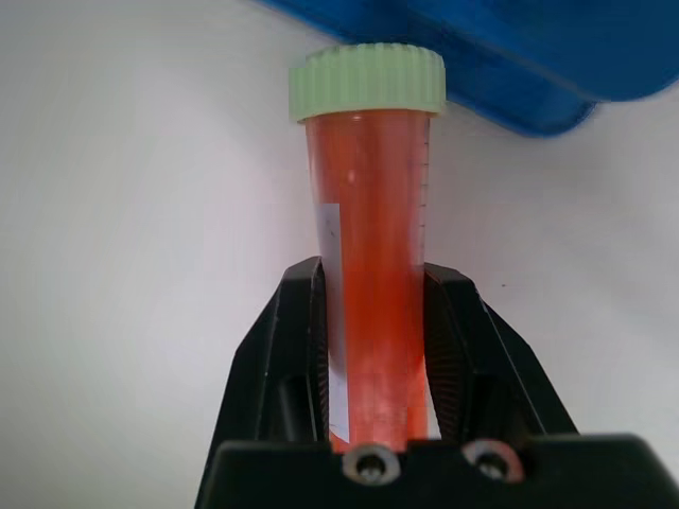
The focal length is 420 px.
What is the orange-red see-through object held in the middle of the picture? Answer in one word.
Tube
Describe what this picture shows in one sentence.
A black gripper holds an orange-red plastic tube with a pale green ribbed cap above a whitish surface, with part of a blue object at the top right.
What depth would a depth sensor at the camera report for the red test tube at x=371, y=243?
3.2 inches.
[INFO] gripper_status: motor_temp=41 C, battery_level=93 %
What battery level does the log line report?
The log line reports a battery level of 93 %.
Need depth of point x=598, y=284 from the camera.
5.0 inches.
Would you say point x=236, y=205 lies more than 9 inches from where the camera is? True or false?
False.
What's the distance from my viewpoint to point x=421, y=209?
3.4 inches.
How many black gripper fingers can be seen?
There are two black gripper fingers.
